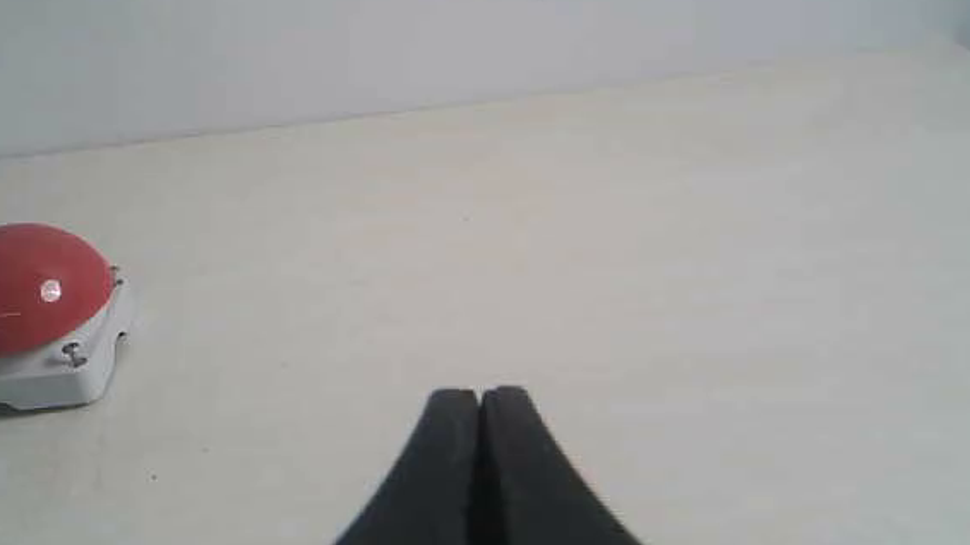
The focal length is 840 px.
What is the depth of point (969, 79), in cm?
63.0
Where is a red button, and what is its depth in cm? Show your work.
Pixel: (19, 319)
Edges: (27, 223), (27, 412)
Apparent span = 412 − 223 = 189 px
Real span ≈ 9.5 cm
Distance = focal length × real span / apparent span = 840 × 9.5 / 189 = 42.2 cm
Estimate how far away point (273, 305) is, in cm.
47.5
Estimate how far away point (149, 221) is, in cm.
57.1
